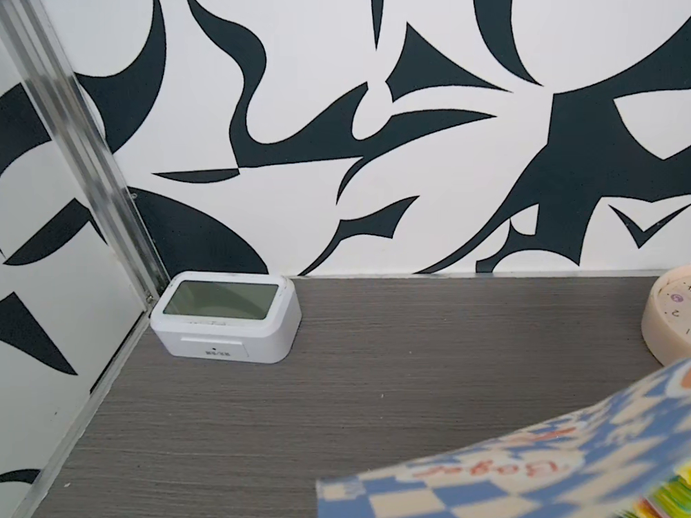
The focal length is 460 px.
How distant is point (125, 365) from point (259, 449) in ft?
0.61

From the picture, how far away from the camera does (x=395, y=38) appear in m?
0.44

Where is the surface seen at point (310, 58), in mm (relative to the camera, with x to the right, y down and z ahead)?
(-30, -176, 459)

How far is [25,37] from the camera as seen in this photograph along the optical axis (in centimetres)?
46.2

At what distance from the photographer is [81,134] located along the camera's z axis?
0.51 m

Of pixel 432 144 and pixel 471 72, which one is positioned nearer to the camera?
pixel 471 72

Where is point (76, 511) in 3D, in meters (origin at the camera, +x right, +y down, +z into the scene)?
(-0.213, 0.190, 0.372)

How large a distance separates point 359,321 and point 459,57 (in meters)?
0.26

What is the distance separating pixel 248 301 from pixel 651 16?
43.4 centimetres

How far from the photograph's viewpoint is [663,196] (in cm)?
47.1

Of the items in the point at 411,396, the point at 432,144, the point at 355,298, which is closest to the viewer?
the point at 411,396

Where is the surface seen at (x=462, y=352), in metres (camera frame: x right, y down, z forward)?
(0.116, 0.086, 0.436)

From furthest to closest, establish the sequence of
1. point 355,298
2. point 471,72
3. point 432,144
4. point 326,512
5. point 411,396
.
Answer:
point 355,298 → point 432,144 → point 471,72 → point 411,396 → point 326,512

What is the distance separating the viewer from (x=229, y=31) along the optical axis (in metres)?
0.46

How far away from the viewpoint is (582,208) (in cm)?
49.2

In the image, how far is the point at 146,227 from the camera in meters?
0.60

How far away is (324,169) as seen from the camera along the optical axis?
20.38 inches

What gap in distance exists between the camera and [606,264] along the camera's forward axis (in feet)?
1.71

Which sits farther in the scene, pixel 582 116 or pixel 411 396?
pixel 582 116

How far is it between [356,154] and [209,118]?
0.516 feet

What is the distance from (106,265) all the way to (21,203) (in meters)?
0.12

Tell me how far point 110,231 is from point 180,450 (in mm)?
284
